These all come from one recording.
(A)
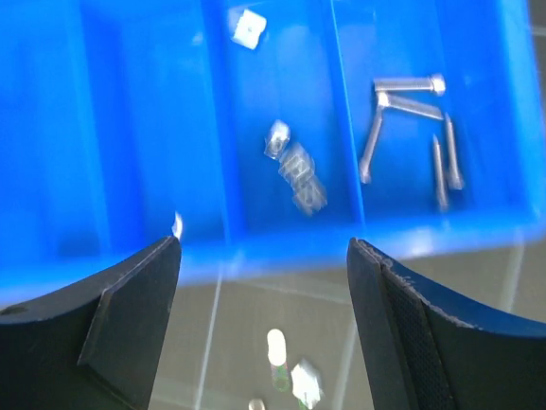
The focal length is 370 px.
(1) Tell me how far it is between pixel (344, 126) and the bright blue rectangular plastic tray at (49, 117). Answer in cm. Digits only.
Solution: 23.8
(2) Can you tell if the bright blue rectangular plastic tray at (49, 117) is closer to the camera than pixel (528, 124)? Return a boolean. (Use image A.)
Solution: False
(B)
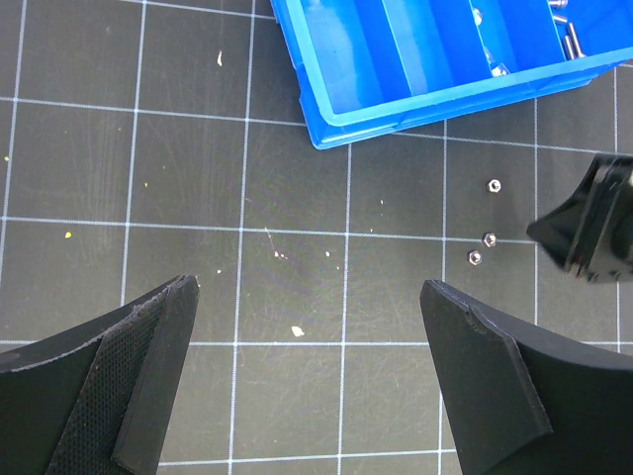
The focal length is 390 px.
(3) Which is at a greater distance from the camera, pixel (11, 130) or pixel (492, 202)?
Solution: pixel (492, 202)
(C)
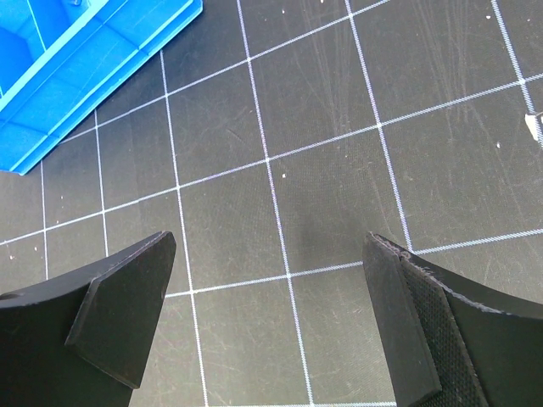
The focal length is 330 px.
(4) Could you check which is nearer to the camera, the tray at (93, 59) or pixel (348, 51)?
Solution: pixel (348, 51)
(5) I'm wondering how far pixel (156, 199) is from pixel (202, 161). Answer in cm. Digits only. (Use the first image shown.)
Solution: 4.8
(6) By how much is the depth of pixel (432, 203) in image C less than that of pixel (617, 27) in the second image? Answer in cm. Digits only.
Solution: 13.7
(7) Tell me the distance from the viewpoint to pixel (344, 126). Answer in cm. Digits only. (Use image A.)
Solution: 24.2
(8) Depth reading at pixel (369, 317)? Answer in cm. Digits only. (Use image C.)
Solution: 26.6
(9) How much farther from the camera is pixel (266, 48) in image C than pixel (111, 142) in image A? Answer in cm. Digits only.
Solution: 6.9
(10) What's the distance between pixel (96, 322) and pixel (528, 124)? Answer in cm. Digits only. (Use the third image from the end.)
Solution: 21.0
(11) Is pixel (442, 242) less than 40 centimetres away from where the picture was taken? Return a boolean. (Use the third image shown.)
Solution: True
